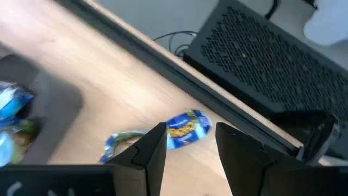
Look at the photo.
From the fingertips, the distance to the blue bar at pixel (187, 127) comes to 9 cm.
